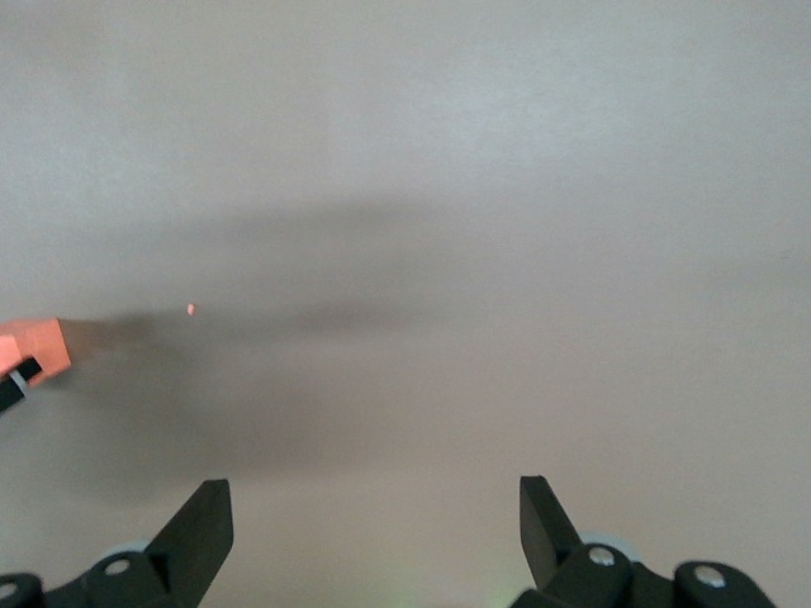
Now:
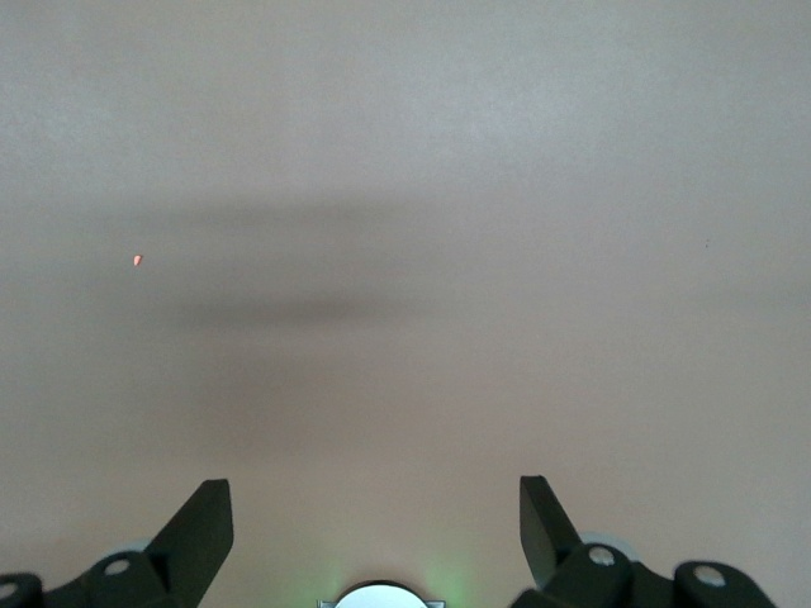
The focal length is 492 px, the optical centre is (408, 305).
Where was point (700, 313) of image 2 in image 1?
[781, 330]
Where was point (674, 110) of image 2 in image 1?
[742, 118]
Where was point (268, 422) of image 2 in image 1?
[327, 464]
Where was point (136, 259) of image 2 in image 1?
[189, 308]
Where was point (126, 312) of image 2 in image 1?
[182, 361]
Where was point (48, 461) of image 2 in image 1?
[114, 511]
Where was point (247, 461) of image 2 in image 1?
[308, 504]
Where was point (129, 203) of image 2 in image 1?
[181, 254]
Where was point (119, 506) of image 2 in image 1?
hidden
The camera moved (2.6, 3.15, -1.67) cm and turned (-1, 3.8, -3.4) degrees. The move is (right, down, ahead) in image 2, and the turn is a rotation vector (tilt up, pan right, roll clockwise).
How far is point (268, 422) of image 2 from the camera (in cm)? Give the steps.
Match in image 1: (327, 464)
Lens distortion: small
Without the rotation = (327, 464) rotated by (1, -3.8, 3.4) degrees = (284, 451)
Shift in y = 451 - 422 = 29 px
Pixels from centre = 451 - 305 = 146 px
Depth = (focal length * move down - pixels from centre * move ahead) / shift = (492 * 3.15 - 146 * (-1.67)) / 29 = (1549.8 - (-243.82)) / 29 = 1793.62 / 29 = 61.8 cm
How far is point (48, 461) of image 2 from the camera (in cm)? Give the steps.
Match in image 1: (114, 511)
Lens distortion: small
Without the rotation = (114, 511) rotated by (1, -3.8, 3.4) degrees = (58, 490)
Shift in y = 490 - 461 = 29 px
Pixels from centre = 490 - 305 = 185 px
Depth = (focal length * move down - pixels from centre * move ahead) / shift = (492 * 3.15 - 185 * (-1.67)) / 29 = (1549.8 - (-308.95)) / 29 = 1858.75 / 29 = 64.1 cm
